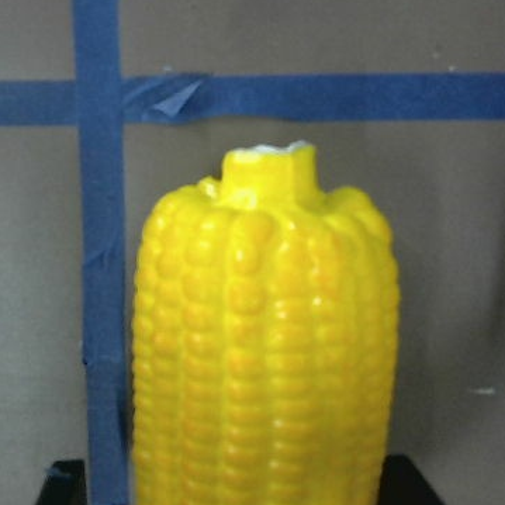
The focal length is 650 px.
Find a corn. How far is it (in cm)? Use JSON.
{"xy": [266, 303], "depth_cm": 10.9}
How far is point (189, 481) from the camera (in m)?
0.12
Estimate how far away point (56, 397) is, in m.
0.16
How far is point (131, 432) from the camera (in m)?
0.16
